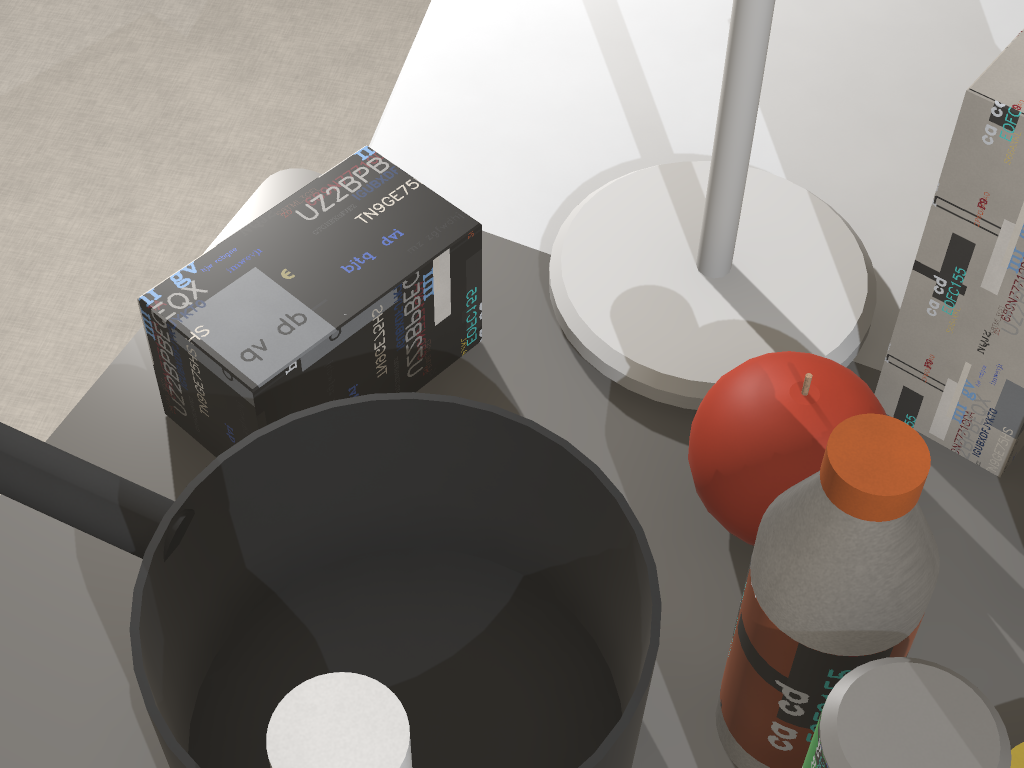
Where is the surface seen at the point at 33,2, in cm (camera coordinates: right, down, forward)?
(-59.2, -47.2, 198.4)

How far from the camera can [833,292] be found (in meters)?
0.71

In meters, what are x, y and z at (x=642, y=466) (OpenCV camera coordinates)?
(0.054, 0.034, 0.669)

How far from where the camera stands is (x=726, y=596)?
62.9 centimetres

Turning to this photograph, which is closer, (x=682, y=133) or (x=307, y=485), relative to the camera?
(x=307, y=485)

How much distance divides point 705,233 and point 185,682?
0.956 feet

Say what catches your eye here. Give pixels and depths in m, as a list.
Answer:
- box (317, 303): 0.624 m

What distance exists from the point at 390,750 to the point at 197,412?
0.34 meters

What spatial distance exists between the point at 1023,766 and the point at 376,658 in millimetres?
236

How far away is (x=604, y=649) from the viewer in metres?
0.60

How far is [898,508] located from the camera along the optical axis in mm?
463

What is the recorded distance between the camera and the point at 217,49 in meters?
1.93

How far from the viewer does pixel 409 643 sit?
1.997ft

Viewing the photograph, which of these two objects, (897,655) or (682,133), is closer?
(897,655)

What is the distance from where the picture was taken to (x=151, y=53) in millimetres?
1925

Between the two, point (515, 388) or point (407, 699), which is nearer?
point (407, 699)

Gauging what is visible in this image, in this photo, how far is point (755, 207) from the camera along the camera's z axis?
742 mm

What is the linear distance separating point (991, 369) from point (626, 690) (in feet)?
0.64
